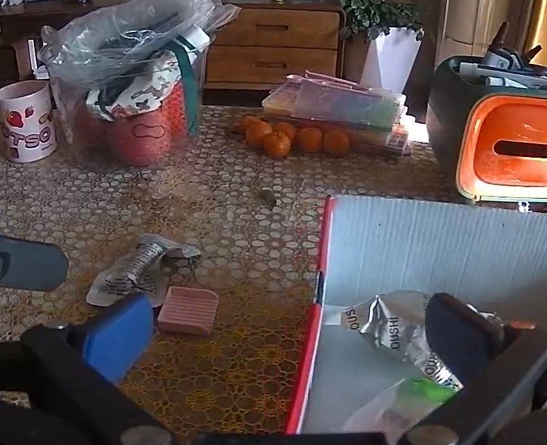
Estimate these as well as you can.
Along the camera's viewing axis, the foil snack pack at x=393, y=324 is 31 cm out.
Pixel x=451, y=25 sits 164 cm from the camera.
From the camera, pixel x=514, y=59 is more distant than pixel x=514, y=378 by 46 cm.
Of pixel x=142, y=16 and pixel x=532, y=32, the camera is closer to pixel x=142, y=16.
Seen from the camera, pixel x=383, y=171 lies at a depth of 61 cm.
The distance between the camera and pixel x=438, y=190 comes out to 57 cm.
The foil snack pack at x=393, y=324 and pixel x=451, y=25 sit about 166 cm from each other.
